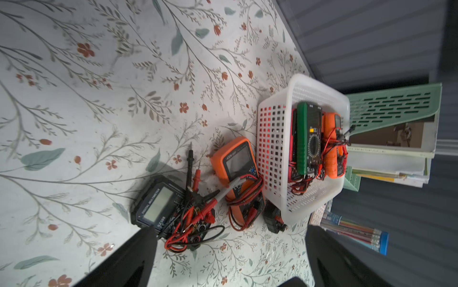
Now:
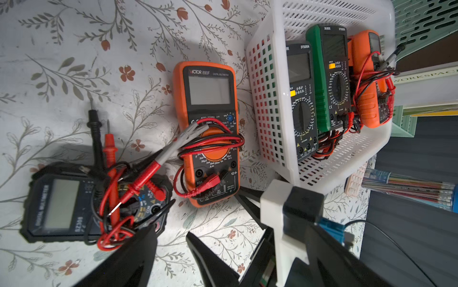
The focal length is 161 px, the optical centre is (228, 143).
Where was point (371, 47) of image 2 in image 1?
[335, 124]
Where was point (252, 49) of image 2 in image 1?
[264, 108]
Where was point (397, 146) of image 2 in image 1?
[347, 197]
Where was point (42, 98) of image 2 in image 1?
[129, 114]
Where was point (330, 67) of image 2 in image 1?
[310, 130]
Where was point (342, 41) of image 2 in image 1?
[318, 115]
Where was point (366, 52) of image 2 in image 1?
[332, 126]
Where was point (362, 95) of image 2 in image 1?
[327, 153]
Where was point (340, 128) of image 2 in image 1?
[312, 174]
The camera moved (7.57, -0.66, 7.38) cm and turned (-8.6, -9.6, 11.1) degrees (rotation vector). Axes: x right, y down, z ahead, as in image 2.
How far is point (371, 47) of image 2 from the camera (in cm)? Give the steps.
Match in image 1: (335, 124)
Lens distortion: small, but non-square pixels can throw off triangulation
Depth ≈ 29.6 cm
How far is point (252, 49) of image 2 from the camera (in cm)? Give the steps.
Match in image 1: (264, 108)
Lens distortion: small, but non-square pixels can throw off triangulation
Depth ≈ 23.7 cm
